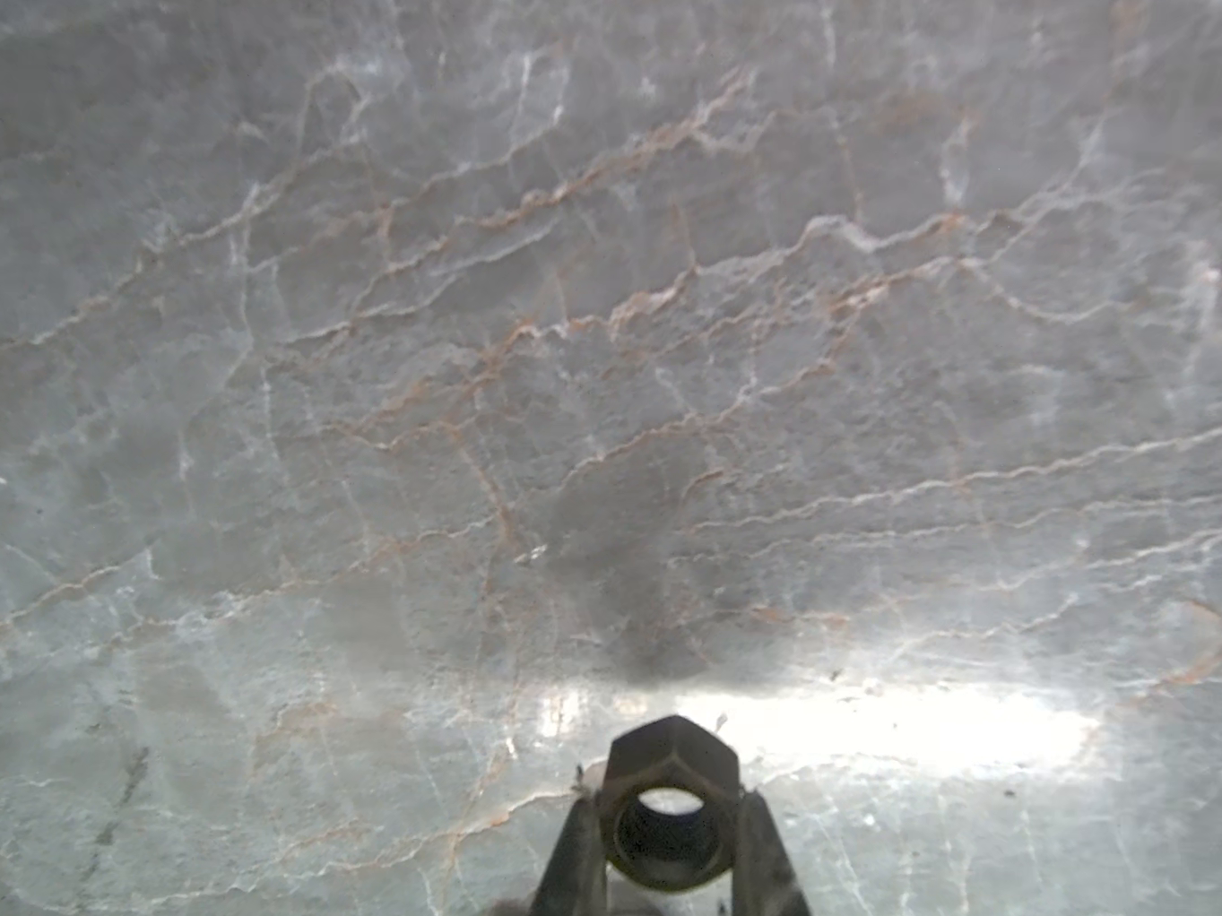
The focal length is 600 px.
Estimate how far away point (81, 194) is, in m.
0.10
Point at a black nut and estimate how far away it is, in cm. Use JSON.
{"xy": [670, 851], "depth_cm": 9.0}
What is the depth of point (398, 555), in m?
0.11
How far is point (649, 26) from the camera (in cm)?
9.2
